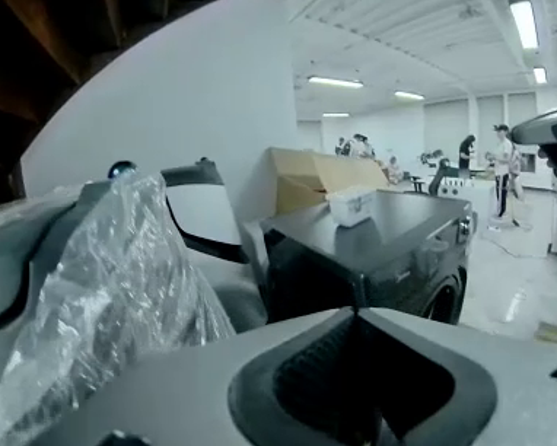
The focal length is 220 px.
Given the surface at (x=422, y=162) and the surface at (x=344, y=45), return the one closer to the camera.

surface at (x=344, y=45)

Estimate how far from the lens the surface at (x=471, y=309) is. Measure in metres. Digits only.

1.26

Depth of the surface at (x=333, y=181) from the viewer, in metres? Digits only.

1.01

Estimate depth: the surface at (x=362, y=115). Measure in metres. Digits only.

5.12

How long would a straight line from the surface at (x=422, y=162) to the surface at (x=328, y=168) be, in metres? Digits only.

4.69

Who's farther from the camera here, the surface at (x=220, y=172) or the surface at (x=328, y=168)?

surface at (x=220, y=172)

What is the distance between the surface at (x=471, y=309) and the surface at (x=362, y=115), measured point to point, in metres? Digits only.

5.34

